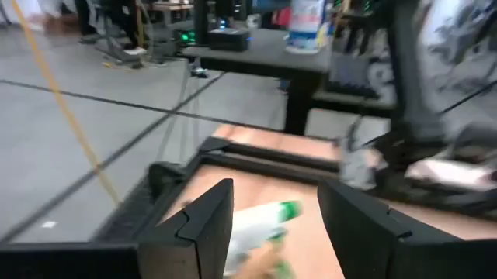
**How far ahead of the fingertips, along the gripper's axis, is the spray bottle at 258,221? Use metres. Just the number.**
0.057

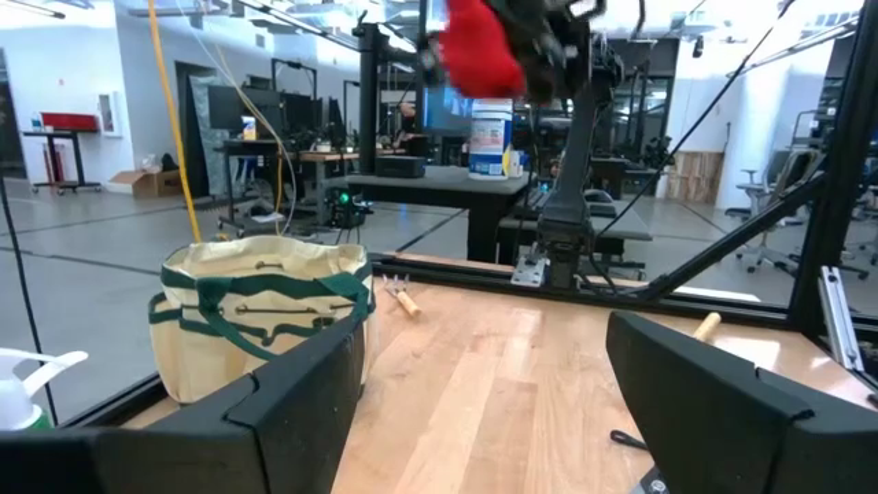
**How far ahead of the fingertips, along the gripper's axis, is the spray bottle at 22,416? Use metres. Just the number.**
0.072

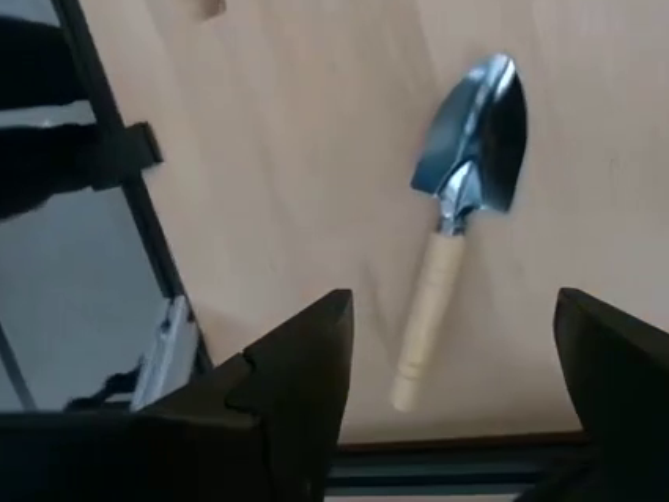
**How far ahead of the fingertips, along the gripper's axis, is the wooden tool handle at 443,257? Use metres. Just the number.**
0.132

